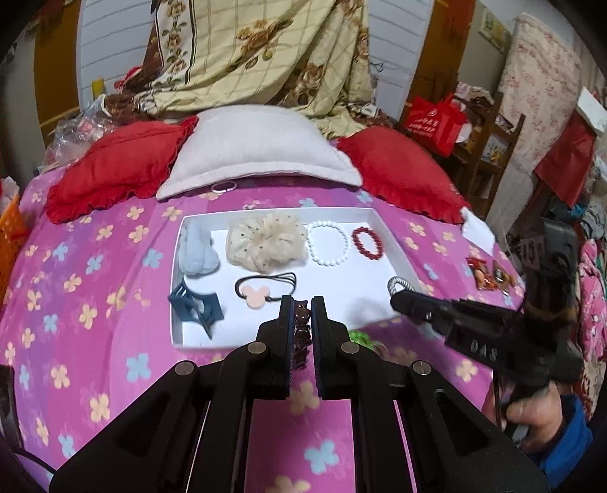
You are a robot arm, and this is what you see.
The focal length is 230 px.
Question: Is the cream scrunchie thinner than 0.06 m in width? True or false?
Answer: False

Question: Which way must the pale blue clip move to be centred horizontally in the photo, right or left?
Answer: right

Question: how far and which way, in camera directions (left/right, up/down, forward/back), is the cream scrunchie at pixel column 265, row 242 from the pale blue clip at pixel column 197, row 252? (in m)
Answer: right 0.083, up 0.012, forward 0.035

